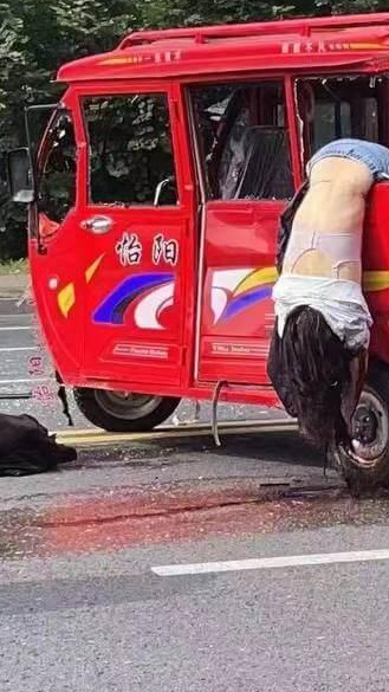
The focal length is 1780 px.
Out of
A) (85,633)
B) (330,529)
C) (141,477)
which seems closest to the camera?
(85,633)

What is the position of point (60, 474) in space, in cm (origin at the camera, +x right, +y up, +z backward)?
(-70, -68, -939)

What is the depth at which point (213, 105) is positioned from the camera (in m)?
9.57

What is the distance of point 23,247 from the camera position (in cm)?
2441

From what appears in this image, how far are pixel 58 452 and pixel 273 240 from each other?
164 centimetres

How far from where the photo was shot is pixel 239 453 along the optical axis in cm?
997

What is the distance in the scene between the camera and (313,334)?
336 inches

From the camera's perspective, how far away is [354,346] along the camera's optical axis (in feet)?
28.0

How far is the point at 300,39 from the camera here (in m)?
8.99

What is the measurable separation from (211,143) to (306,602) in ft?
12.2

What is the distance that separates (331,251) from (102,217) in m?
2.07

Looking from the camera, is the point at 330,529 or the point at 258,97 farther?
the point at 258,97

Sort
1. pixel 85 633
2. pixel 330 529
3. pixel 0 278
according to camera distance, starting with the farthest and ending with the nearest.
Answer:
pixel 0 278
pixel 330 529
pixel 85 633

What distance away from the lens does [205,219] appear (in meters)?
9.58

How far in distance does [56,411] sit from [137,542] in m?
3.99

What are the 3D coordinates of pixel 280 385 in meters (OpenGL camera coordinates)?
(0.42, -0.19, -8.75)

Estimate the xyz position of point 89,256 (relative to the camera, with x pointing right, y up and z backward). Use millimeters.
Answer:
(-603, 515, -10276)

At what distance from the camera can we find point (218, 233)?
951 cm

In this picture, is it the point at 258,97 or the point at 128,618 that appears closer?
the point at 128,618

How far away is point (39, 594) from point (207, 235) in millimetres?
3240

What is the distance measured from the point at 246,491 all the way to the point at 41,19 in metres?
15.8

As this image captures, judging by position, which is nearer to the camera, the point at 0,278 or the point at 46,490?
the point at 46,490

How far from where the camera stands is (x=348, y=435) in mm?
8772
